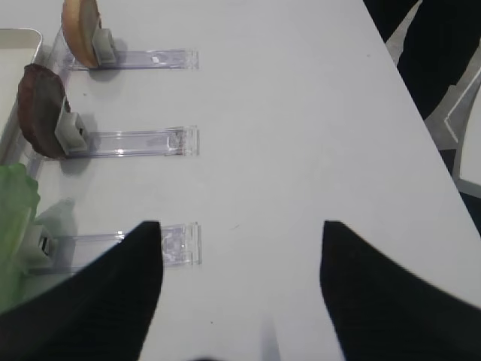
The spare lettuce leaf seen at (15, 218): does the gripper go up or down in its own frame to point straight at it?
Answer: down
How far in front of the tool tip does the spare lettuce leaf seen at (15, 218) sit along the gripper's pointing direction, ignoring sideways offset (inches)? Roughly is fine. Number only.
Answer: 6
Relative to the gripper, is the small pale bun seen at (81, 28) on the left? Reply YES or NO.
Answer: YES
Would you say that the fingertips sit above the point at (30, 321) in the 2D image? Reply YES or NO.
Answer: YES
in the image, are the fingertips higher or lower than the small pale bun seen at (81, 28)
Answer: lower
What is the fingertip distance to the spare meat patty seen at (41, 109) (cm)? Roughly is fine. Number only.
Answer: 29
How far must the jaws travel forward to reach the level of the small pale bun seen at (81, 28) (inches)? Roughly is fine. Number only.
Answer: 13
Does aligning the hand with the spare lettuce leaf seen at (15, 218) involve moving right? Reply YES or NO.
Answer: NO
